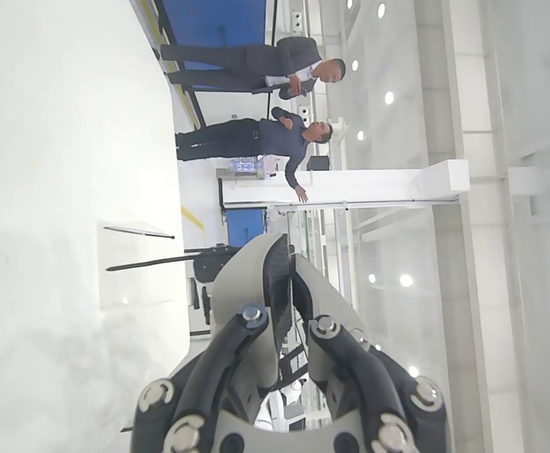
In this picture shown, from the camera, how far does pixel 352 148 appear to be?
14.100 feet

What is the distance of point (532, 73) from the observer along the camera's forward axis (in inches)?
89.73

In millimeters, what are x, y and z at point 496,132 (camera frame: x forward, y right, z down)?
(2575, 2085, -894)

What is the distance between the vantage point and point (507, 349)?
2.348 metres

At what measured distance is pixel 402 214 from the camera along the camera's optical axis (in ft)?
11.032

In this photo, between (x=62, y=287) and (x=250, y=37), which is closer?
(x=62, y=287)

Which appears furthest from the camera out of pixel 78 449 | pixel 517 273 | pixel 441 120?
pixel 441 120

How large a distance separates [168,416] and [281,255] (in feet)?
0.219

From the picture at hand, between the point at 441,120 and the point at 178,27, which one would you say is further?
the point at 441,120

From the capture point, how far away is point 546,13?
2121 mm

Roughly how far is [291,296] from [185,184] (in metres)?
2.823

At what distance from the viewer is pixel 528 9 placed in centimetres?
225.1

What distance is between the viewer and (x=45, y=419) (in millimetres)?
195

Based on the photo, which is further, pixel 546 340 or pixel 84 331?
pixel 546 340

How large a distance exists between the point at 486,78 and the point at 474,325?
7.682 feet

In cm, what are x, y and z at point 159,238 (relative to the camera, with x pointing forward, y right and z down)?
(51.0, -20.7, 2.3)

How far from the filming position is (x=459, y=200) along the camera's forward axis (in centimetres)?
271.8

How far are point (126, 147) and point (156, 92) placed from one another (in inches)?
7.78

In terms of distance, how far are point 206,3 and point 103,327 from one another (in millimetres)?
2509

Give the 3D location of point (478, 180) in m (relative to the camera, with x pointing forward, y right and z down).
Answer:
(2.543, 1.895, -0.436)

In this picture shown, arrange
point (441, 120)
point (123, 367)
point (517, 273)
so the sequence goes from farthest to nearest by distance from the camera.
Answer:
point (441, 120) > point (517, 273) > point (123, 367)

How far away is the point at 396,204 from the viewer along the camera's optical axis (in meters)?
2.898

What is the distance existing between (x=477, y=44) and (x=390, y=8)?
1.222 meters
